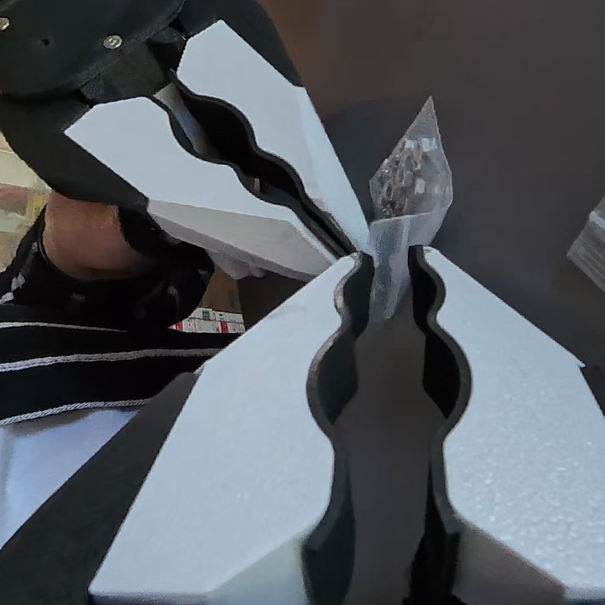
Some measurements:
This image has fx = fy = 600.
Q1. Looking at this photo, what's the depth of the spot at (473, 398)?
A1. 8.6 centimeters

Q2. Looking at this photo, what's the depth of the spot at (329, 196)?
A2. 16.7 centimeters

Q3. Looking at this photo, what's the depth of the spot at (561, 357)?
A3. 9.2 centimeters

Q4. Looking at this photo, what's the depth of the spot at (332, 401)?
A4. 10.6 centimeters

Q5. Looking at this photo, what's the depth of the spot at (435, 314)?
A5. 10.5 centimeters

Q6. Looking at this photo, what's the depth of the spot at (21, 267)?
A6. 36.8 centimeters

